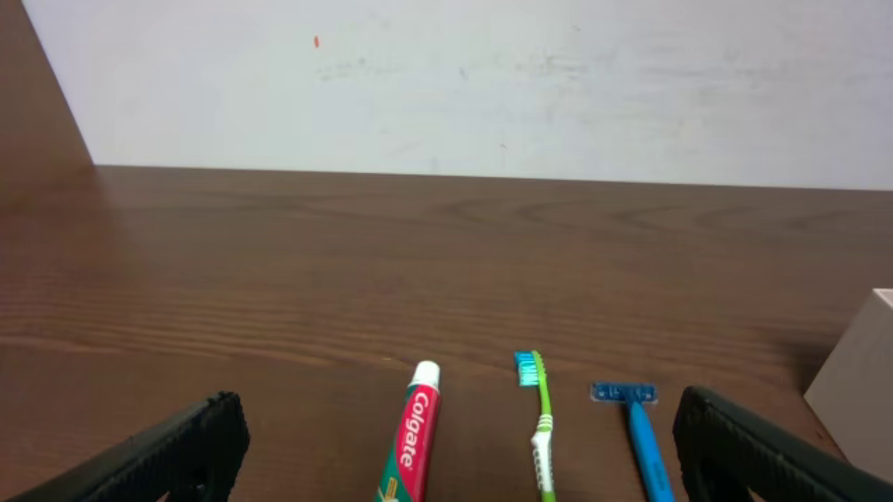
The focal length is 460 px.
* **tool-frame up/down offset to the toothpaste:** 5 in down
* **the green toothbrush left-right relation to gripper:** right
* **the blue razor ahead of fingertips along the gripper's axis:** 6 in
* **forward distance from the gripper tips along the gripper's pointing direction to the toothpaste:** 4 in
